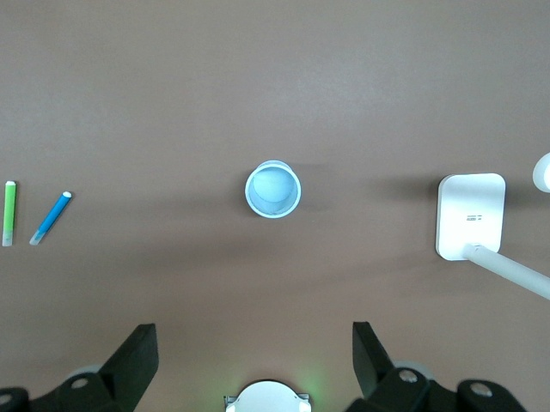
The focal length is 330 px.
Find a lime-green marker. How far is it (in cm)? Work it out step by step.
Location: (10, 184)
Edge pixels: (7, 246), (11, 181)
Span in pixels = sqrt((11 - 7)^2 + (246 - 181)^2) = 65 px
Real span: about 13.2 cm
Depth = focal length * real span / span in pixels = 330 * 13.2 / 65 = 67.0 cm
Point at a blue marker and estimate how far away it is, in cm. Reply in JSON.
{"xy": [62, 202], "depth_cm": 63.4}
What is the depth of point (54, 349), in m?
0.72
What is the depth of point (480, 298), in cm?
68.2
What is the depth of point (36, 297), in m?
0.69
